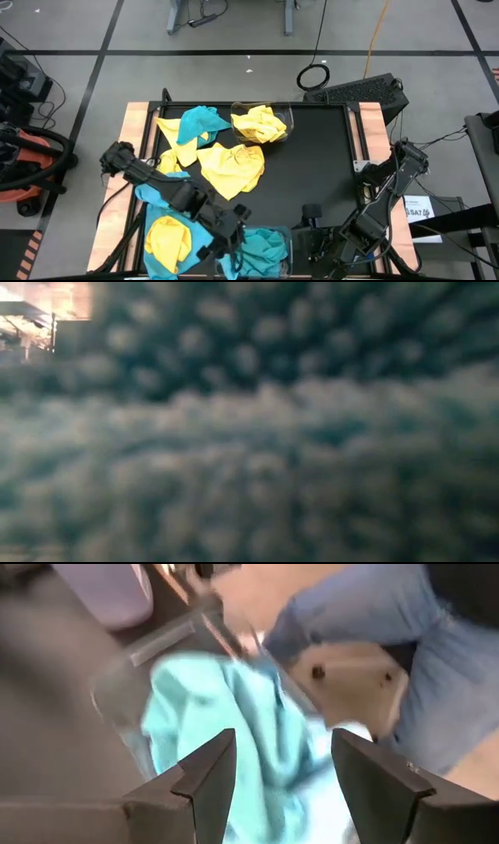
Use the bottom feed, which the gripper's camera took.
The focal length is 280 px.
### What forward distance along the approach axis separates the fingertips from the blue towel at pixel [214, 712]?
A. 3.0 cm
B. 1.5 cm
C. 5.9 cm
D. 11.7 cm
D.

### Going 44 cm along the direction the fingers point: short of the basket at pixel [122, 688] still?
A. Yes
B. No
B.

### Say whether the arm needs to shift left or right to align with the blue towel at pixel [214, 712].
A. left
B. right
A.

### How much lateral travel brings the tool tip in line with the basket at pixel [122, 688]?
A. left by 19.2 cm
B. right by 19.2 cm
A.

